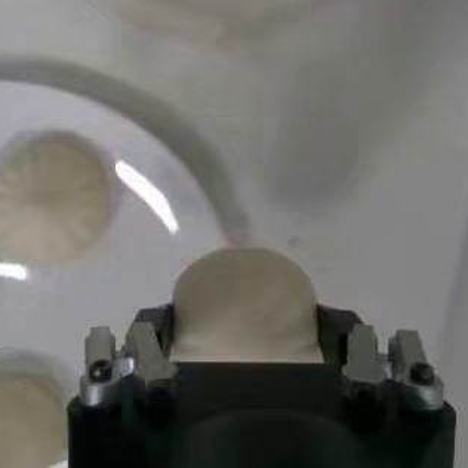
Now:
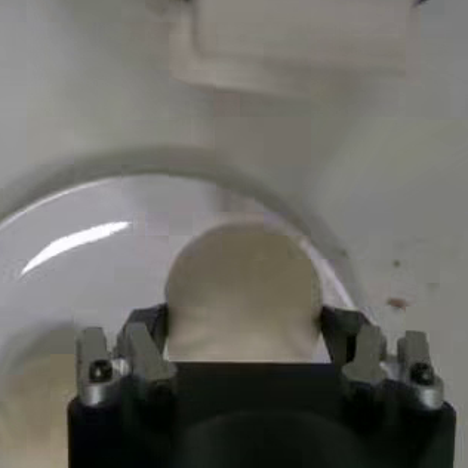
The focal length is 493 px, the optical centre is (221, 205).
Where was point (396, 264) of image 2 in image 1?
[292, 241]
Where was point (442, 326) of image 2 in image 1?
hidden
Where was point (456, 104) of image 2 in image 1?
[390, 106]
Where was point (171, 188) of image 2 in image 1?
[75, 112]
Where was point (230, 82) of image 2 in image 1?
[118, 7]
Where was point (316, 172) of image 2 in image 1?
[230, 136]
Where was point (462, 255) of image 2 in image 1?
[356, 252]
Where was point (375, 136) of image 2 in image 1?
[299, 117]
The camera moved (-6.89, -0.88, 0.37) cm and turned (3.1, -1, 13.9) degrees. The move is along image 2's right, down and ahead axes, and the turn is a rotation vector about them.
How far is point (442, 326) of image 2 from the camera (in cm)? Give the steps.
Match in image 1: hidden, so can't triangulate
Estimated depth ≈ 38.4 cm
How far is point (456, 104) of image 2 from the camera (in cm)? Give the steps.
Match in image 1: (390, 106)
Lens distortion: small
Without the rotation = (390, 106) rotated by (-3.1, 1, -13.9) degrees = (372, 94)
Shift in x = 372 − 456 = -84 px
Pixels from centre = 372 − 221 = 151 px
Depth = (focal length × move right − pixels from centre × move ahead) ÷ shift = (493 × (-6.89) − 151 × 0.37) ÷ (-84) = (-3396.77 − 55.87) ÷ (-84) = -3452.64 ÷ (-84) = 41.1 cm
